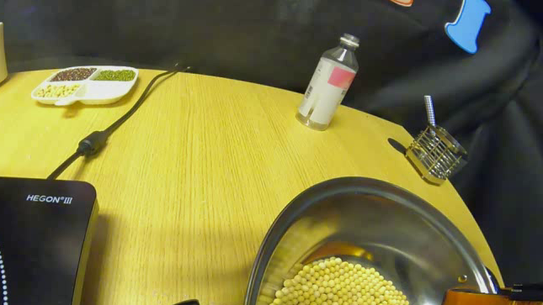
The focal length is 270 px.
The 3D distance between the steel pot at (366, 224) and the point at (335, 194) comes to 61 mm.
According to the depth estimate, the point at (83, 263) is 105 mm from the camera.
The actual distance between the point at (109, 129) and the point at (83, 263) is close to 209 mm.
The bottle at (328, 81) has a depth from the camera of 400 mm.
